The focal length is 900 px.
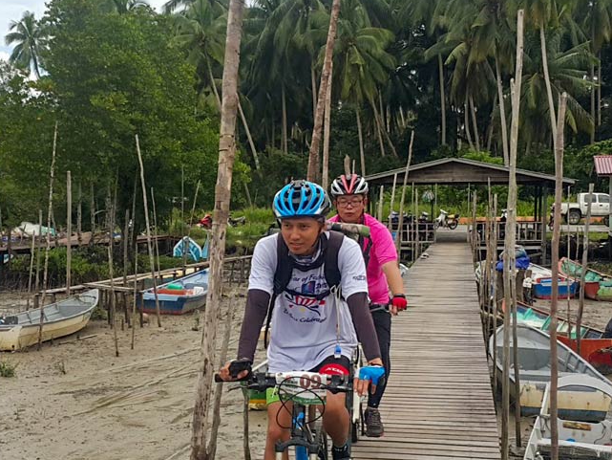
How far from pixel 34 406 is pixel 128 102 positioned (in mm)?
12150

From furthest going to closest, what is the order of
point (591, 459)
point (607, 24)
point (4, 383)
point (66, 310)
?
1. point (607, 24)
2. point (66, 310)
3. point (4, 383)
4. point (591, 459)

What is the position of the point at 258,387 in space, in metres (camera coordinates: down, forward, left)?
(0.70, 3.96, 0.21)

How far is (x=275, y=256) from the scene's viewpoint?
167 inches

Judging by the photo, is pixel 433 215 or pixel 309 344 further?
pixel 433 215

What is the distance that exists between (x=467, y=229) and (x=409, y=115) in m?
17.9

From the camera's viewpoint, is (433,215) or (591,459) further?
(433,215)

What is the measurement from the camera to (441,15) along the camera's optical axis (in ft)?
137

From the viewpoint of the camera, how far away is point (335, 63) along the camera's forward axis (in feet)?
128

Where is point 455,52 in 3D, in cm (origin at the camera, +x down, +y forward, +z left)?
(-754, 3909, -635)

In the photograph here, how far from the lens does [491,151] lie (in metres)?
45.5

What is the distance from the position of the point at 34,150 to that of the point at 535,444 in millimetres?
17879

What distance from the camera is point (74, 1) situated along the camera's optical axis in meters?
23.9

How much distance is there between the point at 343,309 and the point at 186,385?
33.6 feet

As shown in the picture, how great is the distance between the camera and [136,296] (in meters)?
18.2

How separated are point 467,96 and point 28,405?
33.3 metres

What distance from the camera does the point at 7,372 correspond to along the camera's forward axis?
48.0 ft

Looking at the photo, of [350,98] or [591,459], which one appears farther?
[350,98]

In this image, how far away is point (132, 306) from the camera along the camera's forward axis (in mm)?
20759

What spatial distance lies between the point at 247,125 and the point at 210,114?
16438 millimetres

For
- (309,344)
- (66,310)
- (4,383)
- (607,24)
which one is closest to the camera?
(309,344)

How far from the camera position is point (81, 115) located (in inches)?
912

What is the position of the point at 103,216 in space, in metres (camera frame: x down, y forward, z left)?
(-0.46, 30.57, 6.93)
